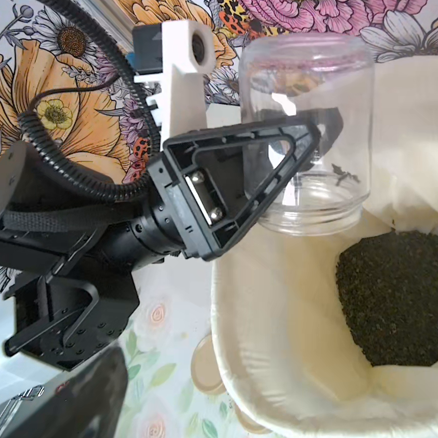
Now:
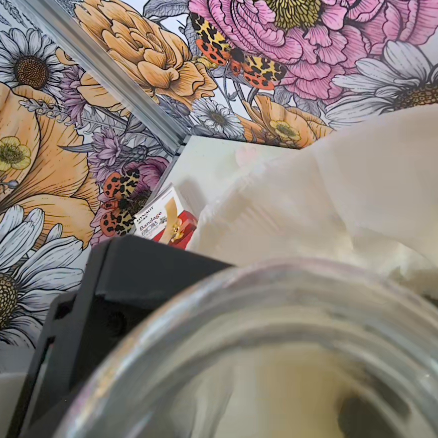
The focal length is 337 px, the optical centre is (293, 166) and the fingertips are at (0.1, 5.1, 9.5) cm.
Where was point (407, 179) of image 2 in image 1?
[394, 119]
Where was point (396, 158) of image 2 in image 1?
[385, 100]
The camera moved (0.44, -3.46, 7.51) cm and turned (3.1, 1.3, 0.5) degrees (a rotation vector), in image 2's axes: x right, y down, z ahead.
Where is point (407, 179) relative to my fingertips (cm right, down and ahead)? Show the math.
In image 1: (394, 119)
Lens distortion: small, but non-square pixels can throw off triangulation
Depth by eye ≈ 24.8 cm
Right of the camera = (x − centre x) × depth ÷ focal length = (407 − 293) × 24.8 ÷ 337 = 8.4 cm
Down from the camera = (y − centre y) × depth ÷ focal length = (179 − 166) × 24.8 ÷ 337 = 1.0 cm
Offset = (right, down, depth) − fingertips = (8.4, 1.0, 24.8) − (0.1, 5.1, 9.5) = (8.3, -4.1, 15.3) cm
Is that point where the fingertips would close? no
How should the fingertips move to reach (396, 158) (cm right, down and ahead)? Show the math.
In image 1: (385, 100)
Lens distortion: small, but non-square pixels can throw off triangulation
Depth by eye ≈ 23.9 cm
Right of the camera = (x − centre x) × depth ÷ focal length = (396 − 293) × 23.9 ÷ 337 = 7.3 cm
Down from the camera = (y − centre y) × depth ÷ focal length = (158 − 166) × 23.9 ÷ 337 = -0.6 cm
Offset = (right, down, depth) − fingertips = (7.3, -0.6, 23.9) − (0.1, 5.1, 9.5) = (7.2, -5.7, 14.4) cm
Is that point where the fingertips would close? no
